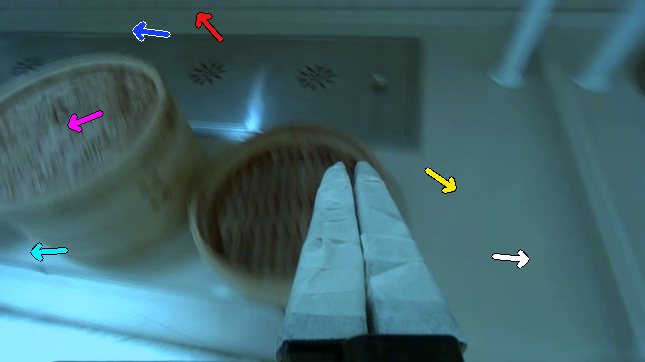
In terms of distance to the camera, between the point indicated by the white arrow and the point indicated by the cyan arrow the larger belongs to the point indicated by the cyan arrow.
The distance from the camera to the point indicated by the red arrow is 87.6 cm.
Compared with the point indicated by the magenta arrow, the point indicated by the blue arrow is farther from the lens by 42.0 cm.
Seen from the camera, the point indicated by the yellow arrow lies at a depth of 51.8 cm.
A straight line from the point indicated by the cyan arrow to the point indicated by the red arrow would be 68.5 cm long.
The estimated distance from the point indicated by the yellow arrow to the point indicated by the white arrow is 14.2 cm.
